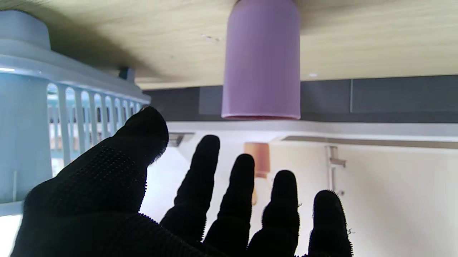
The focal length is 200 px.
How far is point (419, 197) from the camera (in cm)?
37.2
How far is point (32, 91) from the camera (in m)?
0.19
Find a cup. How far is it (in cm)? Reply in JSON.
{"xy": [261, 60], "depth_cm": 14.5}
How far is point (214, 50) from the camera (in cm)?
28.1
